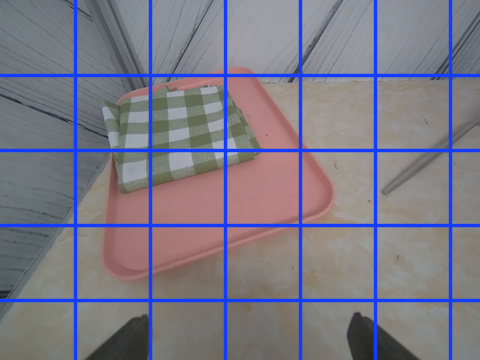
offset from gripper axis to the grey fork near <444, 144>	Right 23 cm, then up 3 cm
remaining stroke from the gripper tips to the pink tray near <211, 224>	11 cm
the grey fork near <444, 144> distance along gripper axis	18 cm
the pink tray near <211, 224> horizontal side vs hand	Left
